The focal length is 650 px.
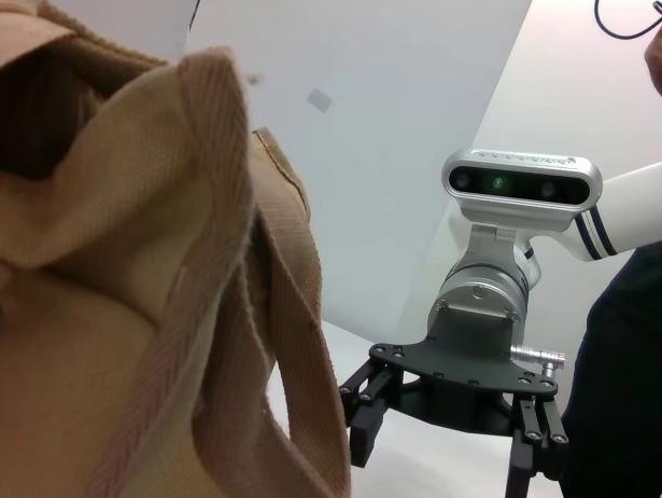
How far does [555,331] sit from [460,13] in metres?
1.242

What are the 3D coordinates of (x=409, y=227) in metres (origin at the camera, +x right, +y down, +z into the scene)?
(0.097, -0.026, 0.810)

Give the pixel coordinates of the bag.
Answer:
(145, 312)

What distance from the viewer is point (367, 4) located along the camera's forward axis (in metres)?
0.786

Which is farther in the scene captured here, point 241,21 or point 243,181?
point 241,21

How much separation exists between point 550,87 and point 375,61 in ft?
3.794

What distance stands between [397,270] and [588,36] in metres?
1.257

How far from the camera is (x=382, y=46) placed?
790 millimetres

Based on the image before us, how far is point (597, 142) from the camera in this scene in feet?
5.860

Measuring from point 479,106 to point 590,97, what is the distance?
115.4cm

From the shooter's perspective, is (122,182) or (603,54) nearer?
(122,182)

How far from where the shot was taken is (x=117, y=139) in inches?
4.91

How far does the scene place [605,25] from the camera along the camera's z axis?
172.9 cm

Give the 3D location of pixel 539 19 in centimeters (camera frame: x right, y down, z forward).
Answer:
(56.0, -61.5, 178.7)

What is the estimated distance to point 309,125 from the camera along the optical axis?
822 mm

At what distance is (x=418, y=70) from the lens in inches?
30.88

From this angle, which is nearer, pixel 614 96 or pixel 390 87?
pixel 390 87

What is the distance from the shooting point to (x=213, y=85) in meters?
0.113
